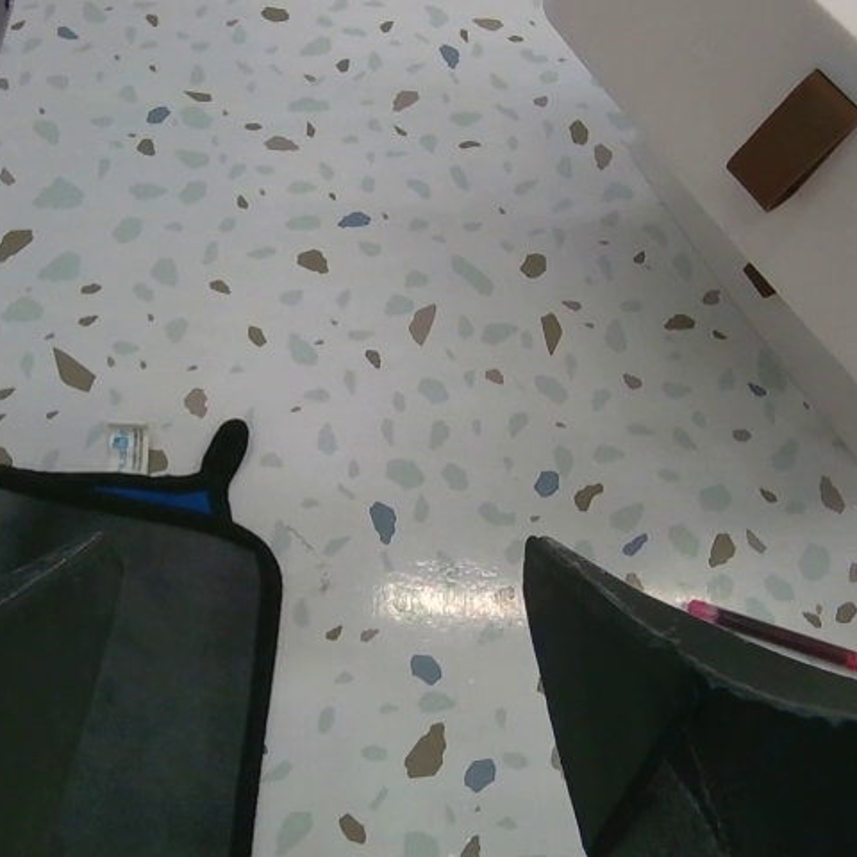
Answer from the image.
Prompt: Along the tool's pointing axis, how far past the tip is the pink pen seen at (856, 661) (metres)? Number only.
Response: 0.059

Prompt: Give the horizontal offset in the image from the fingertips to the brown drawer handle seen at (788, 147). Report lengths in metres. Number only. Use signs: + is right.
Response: 0.137

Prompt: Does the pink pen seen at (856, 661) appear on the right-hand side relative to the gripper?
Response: Yes

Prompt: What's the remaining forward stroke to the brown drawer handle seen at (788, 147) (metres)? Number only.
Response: 0.118

